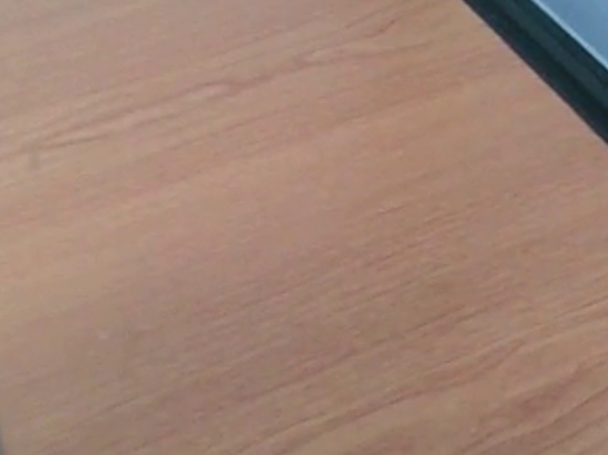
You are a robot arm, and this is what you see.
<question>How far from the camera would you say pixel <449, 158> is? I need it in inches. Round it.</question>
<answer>13</answer>
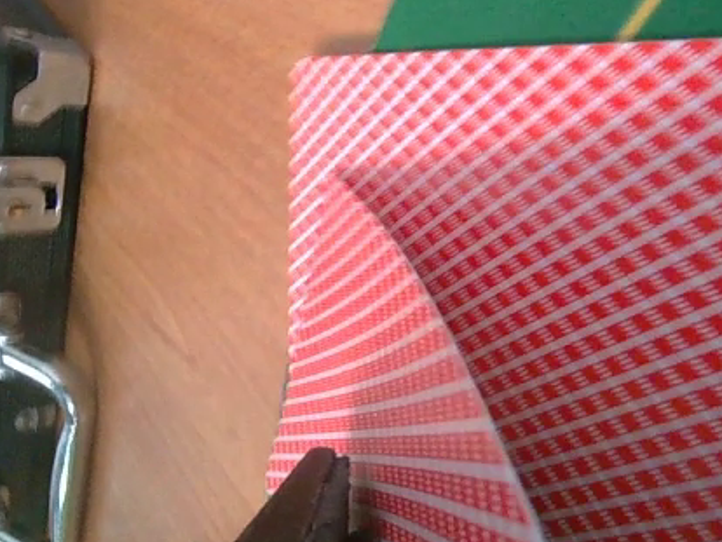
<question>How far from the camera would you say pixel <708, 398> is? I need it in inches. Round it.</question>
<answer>3</answer>
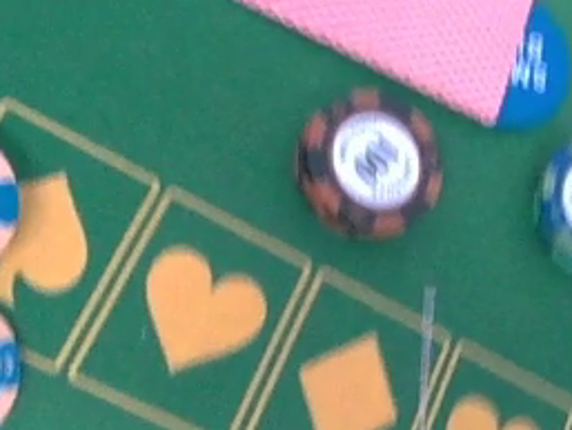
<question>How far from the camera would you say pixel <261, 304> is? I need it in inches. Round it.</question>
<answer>9</answer>
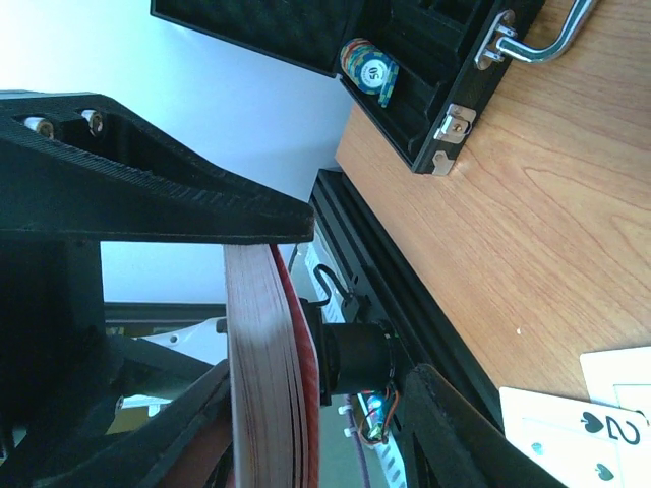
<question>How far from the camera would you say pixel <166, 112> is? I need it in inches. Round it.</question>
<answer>19</answer>
